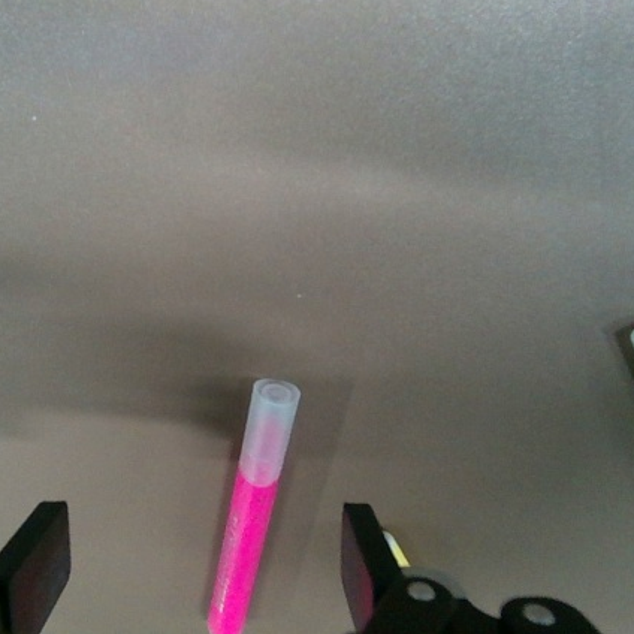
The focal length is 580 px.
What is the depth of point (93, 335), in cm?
18.7
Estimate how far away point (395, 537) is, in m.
0.23
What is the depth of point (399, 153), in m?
0.16
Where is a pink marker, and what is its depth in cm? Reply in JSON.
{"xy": [274, 401], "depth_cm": 18.7}
